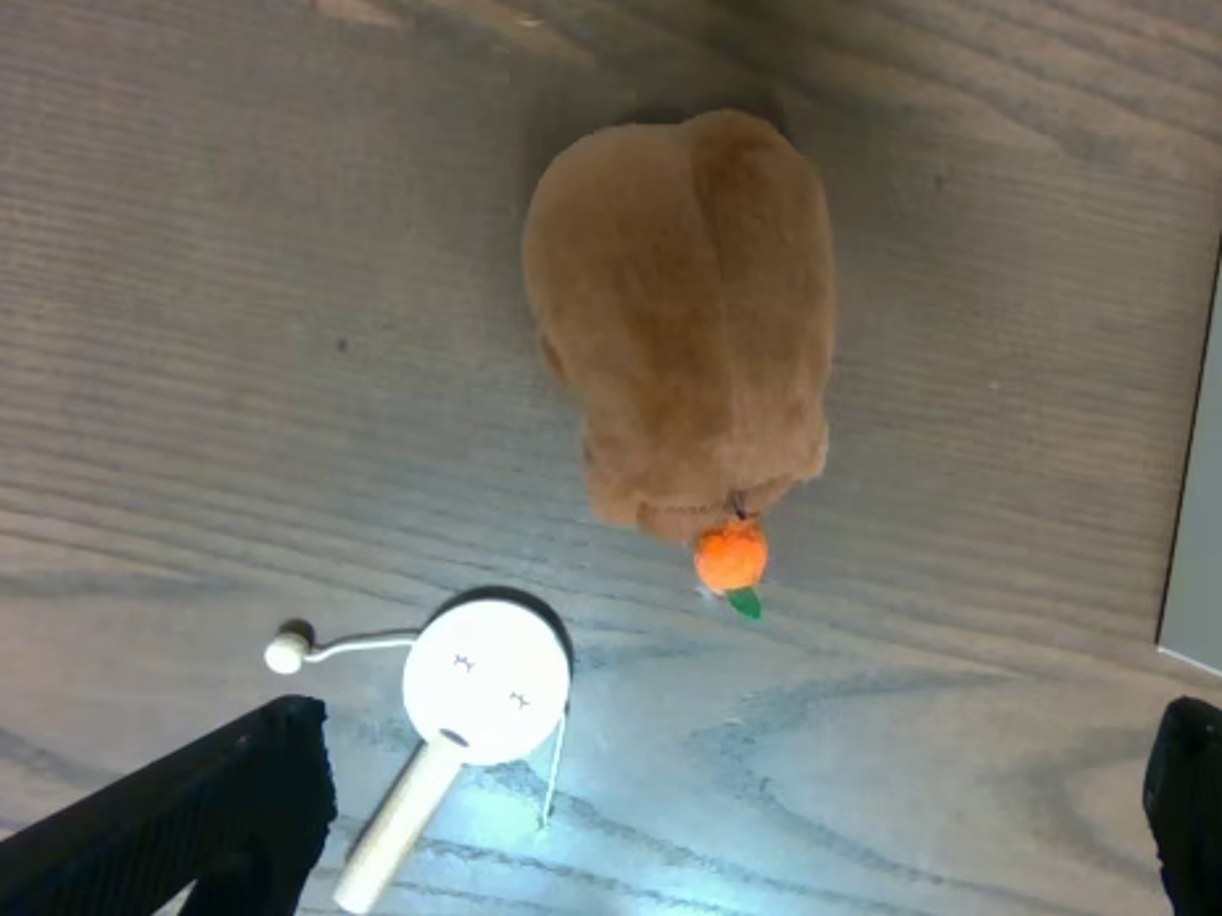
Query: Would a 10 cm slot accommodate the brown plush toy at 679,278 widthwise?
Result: yes
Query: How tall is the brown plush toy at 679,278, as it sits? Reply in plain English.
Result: It stands 8.7 cm high.
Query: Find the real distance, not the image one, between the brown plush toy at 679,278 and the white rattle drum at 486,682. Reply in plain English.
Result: Around 14.7 cm.
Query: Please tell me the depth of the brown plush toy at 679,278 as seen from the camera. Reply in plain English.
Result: Maybe 19.7 cm.
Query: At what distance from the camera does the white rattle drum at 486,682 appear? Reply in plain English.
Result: The camera is 26.7 cm from the white rattle drum at 486,682.
